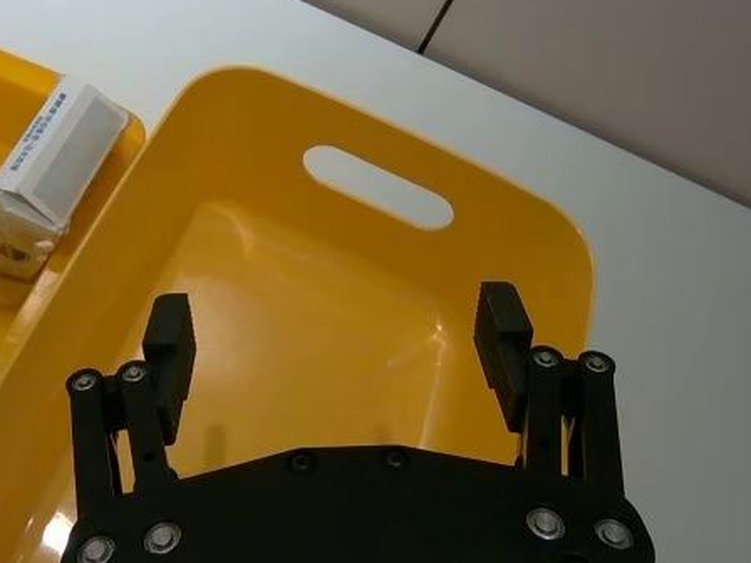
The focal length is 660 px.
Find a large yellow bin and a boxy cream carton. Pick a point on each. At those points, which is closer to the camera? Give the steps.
Large yellow bin: at (334, 307), depth ~ 37.6 cm
Boxy cream carton: at (36, 190), depth ~ 25.1 cm
Comparison: 25.1 < 37.6
Closer: boxy cream carton
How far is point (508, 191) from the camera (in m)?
0.296
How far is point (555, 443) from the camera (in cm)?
14.0
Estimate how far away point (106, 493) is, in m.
0.132
